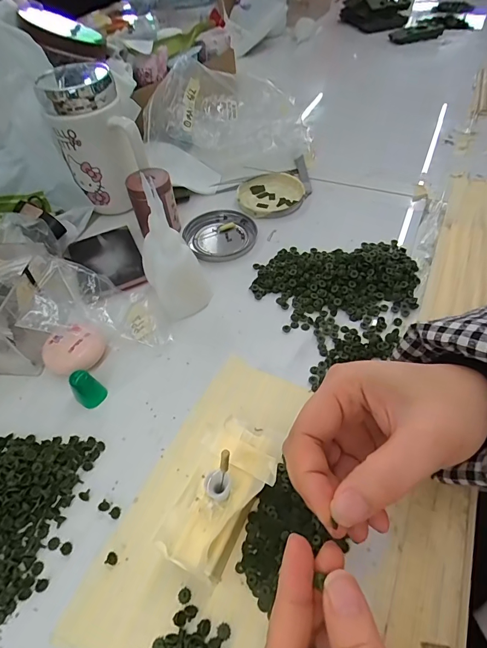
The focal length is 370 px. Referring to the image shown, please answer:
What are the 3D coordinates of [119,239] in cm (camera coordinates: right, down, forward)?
(-13.7, -9.4, 41.4)

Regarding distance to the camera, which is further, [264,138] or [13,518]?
[264,138]

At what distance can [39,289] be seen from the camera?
0.989 feet

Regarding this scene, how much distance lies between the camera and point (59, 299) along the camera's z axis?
308mm

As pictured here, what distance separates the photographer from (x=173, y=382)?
0.301m

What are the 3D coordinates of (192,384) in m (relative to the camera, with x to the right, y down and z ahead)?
(-0.041, 0.048, 0.297)

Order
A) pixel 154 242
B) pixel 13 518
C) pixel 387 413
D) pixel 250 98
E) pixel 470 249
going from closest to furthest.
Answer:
1. pixel 387 413
2. pixel 13 518
3. pixel 154 242
4. pixel 470 249
5. pixel 250 98

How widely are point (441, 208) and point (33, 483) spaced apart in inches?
18.30

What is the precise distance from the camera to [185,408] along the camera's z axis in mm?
285

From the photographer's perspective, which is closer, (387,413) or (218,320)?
(387,413)

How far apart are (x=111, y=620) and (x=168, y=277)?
22.7 cm

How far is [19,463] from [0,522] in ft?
0.113

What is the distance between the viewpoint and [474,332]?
203mm

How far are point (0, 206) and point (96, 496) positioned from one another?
1.141 feet

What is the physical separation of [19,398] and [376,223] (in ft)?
1.353

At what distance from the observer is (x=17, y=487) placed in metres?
0.241

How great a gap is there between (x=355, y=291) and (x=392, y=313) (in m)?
0.037

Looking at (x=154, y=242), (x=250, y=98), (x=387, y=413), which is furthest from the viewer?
(x=250, y=98)

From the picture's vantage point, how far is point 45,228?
0.358 m

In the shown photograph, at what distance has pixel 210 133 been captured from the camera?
1.577 feet

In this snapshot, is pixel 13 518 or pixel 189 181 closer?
pixel 13 518

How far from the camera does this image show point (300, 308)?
1.110 ft

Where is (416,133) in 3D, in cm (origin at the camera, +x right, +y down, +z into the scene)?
(49.1, -54.0, 106.3)
